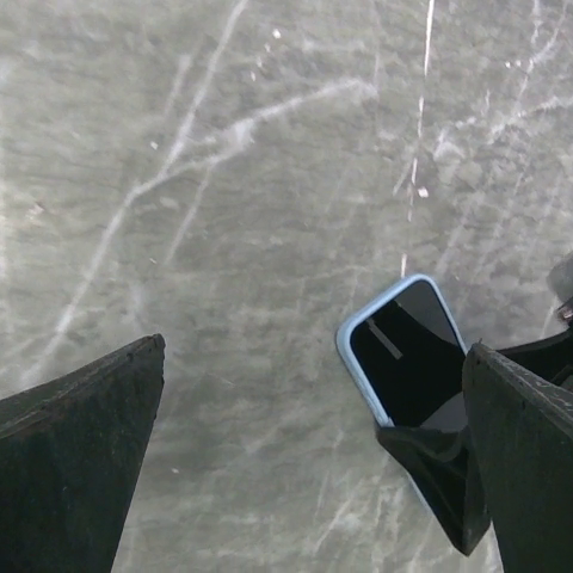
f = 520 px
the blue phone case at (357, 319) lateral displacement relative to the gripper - right 0.020 metres
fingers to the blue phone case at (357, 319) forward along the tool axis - 0.098 metres
